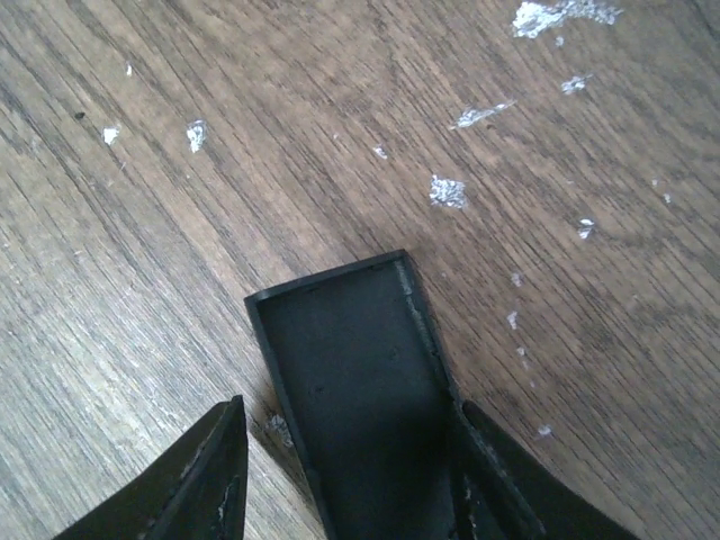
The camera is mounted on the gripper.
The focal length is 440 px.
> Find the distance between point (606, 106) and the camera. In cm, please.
9.6 cm
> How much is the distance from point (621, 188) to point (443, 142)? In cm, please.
4.0 cm
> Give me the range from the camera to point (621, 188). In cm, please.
9.6 cm
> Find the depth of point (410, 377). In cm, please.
9.7 cm
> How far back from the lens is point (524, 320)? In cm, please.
9.8 cm
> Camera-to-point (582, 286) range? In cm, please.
9.6 cm
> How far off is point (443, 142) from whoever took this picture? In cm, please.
10.1 cm
